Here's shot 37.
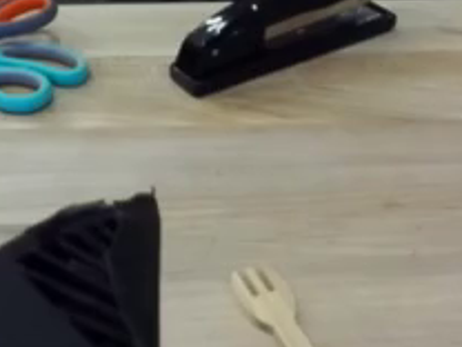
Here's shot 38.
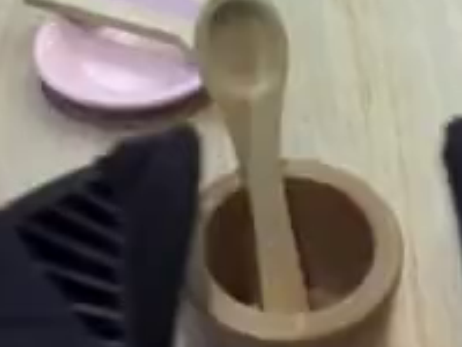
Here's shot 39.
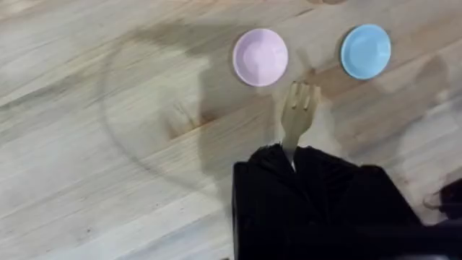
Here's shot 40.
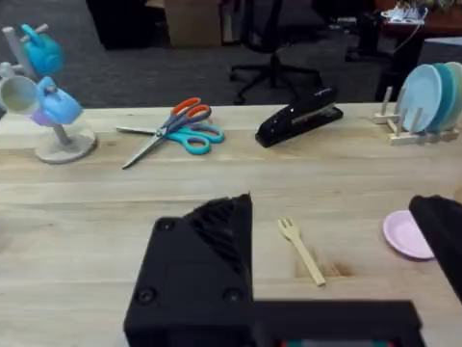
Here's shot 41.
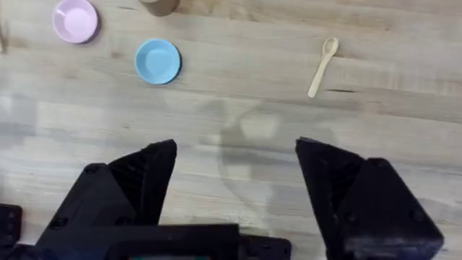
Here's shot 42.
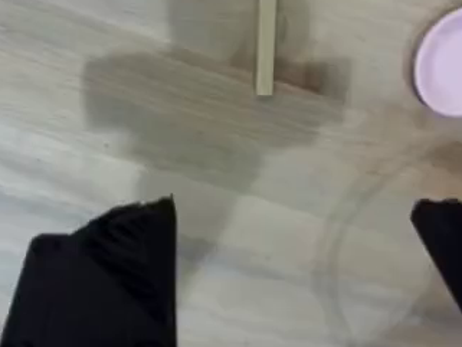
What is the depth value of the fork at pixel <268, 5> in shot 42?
36.7 cm

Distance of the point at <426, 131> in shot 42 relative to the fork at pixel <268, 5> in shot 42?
16.2 cm

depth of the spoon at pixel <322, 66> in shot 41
46.1 cm

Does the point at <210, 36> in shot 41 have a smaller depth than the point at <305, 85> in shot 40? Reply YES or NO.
YES

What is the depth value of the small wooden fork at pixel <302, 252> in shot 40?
45.0 cm

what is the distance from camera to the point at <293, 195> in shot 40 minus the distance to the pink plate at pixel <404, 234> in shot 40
6.9 cm

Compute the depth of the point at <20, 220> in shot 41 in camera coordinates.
48.2 cm

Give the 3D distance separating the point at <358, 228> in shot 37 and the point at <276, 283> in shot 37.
6.5 cm

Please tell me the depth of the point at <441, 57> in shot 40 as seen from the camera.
274.8 cm

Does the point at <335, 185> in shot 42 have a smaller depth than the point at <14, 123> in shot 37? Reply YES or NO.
YES

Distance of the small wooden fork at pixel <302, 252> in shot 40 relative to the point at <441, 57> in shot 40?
299.4 cm

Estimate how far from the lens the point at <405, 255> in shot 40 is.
43.7 cm

